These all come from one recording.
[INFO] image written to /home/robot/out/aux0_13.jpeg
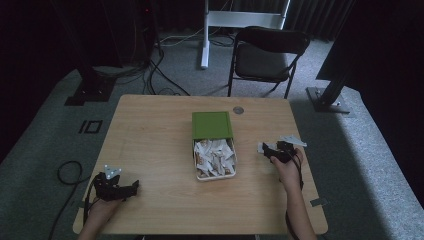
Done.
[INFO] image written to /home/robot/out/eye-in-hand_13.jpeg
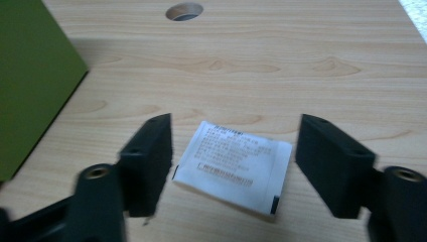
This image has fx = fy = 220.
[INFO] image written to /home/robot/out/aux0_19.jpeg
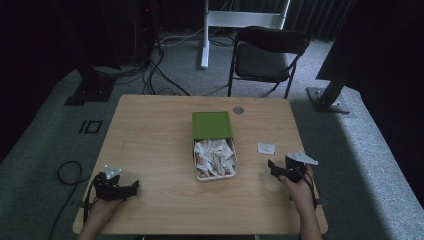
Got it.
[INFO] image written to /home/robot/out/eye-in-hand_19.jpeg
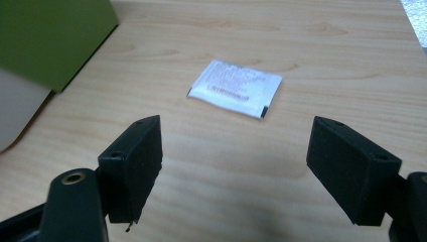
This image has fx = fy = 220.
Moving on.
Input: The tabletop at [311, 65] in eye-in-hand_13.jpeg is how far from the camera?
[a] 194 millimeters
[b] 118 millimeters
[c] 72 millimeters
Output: a
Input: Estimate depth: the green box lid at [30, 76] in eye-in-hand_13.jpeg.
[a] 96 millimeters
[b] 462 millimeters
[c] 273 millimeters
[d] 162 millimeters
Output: d
